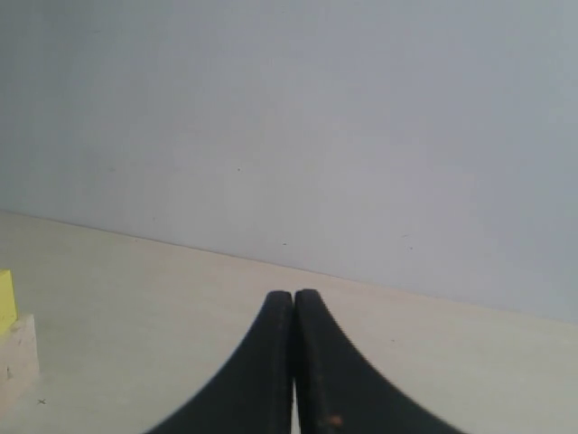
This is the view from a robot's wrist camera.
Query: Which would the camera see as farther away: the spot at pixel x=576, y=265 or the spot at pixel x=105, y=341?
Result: the spot at pixel x=576, y=265
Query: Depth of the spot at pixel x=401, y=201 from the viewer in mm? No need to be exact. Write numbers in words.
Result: six hundred ninety-seven millimetres
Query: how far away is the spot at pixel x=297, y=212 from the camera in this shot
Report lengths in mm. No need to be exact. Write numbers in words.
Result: seven hundred thirty-nine millimetres
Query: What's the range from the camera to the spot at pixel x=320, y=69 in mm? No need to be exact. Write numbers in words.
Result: six hundred fifty-four millimetres
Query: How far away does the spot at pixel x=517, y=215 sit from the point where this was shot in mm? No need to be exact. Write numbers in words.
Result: six hundred sixty-eight millimetres
